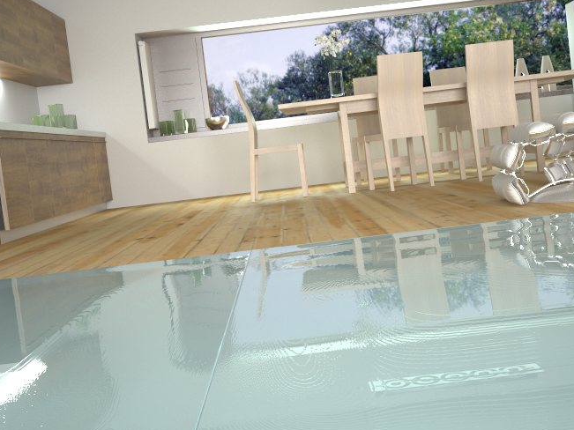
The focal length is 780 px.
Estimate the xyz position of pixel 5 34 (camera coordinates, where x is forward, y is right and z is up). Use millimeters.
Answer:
(6221, -2247, 1441)

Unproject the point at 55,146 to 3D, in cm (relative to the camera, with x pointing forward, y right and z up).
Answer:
(638, -189, 56)

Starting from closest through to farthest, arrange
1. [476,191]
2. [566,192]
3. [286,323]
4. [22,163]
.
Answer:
[286,323] < [566,192] < [476,191] < [22,163]

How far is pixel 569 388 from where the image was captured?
3.83 ft

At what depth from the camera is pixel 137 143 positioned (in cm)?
818

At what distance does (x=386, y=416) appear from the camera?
1142mm

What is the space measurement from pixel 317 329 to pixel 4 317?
1.10 m

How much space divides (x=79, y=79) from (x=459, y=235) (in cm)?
606

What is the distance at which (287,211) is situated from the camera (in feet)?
16.6

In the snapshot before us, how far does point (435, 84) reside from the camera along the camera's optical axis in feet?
25.1

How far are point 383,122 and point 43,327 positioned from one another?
409cm

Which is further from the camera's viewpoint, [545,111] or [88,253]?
[545,111]

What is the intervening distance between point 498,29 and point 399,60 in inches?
128

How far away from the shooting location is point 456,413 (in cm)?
112

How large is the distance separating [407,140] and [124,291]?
411cm

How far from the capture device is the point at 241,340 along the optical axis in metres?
1.71

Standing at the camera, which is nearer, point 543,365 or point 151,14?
point 543,365

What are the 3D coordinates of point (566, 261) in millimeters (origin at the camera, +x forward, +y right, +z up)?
(2183, 781, -129)

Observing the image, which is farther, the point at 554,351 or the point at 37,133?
the point at 37,133

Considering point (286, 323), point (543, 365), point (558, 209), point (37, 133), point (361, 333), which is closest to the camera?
point (543, 365)

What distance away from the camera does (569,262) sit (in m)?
2.17

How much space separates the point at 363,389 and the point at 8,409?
63 centimetres

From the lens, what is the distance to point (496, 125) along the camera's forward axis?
19.1ft
